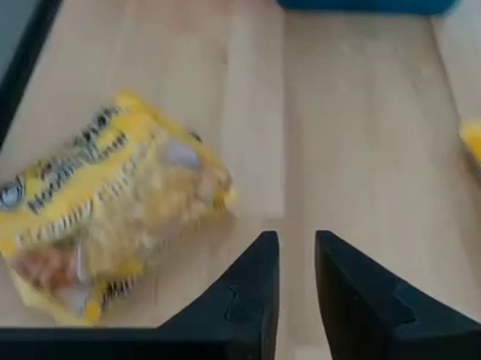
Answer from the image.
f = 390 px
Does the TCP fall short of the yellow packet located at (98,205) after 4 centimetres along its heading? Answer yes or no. yes
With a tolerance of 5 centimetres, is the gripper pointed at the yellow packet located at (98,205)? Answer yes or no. no
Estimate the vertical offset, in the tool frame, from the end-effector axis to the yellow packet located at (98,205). 3.2 centimetres down
